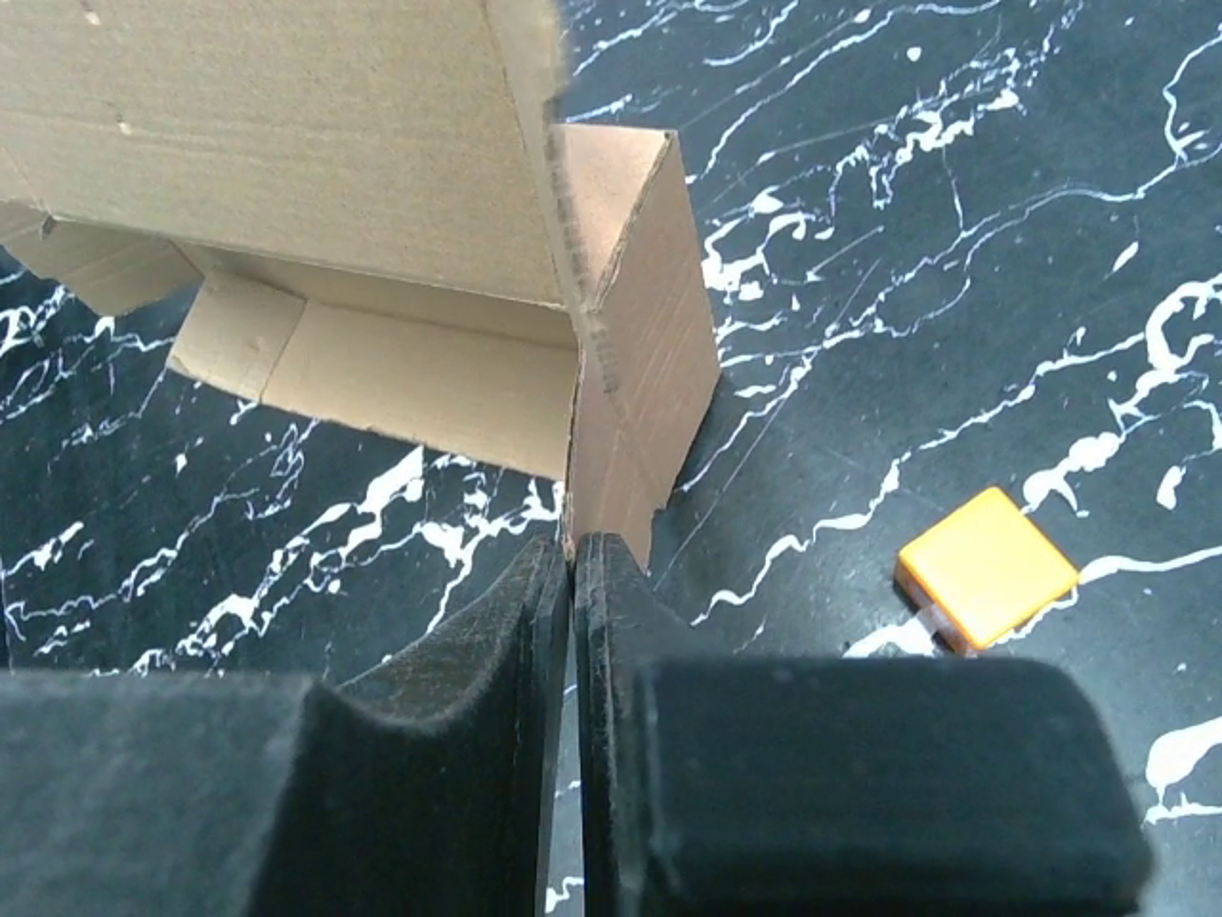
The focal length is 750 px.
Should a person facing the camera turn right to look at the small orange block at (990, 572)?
no

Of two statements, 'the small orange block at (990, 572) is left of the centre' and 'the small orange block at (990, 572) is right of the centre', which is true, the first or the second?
the second

